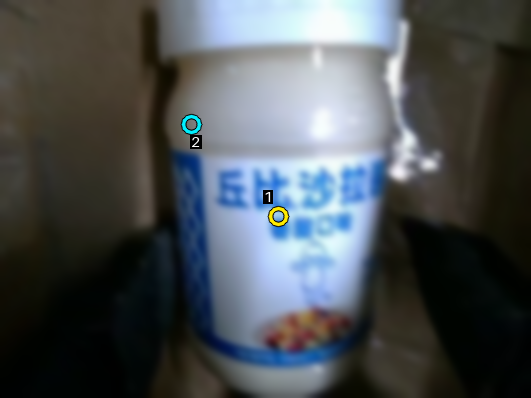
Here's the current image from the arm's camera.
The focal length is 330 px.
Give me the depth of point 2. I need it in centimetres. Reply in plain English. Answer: The distance between the lens and point 2 is 6.7 cm.
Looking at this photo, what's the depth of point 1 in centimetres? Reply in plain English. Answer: As far as I can tell, point 1 is 6.6 cm from the camera.
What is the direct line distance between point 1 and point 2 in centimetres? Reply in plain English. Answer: A string stretched from point 1 to point 2 would measure 2.6 cm.
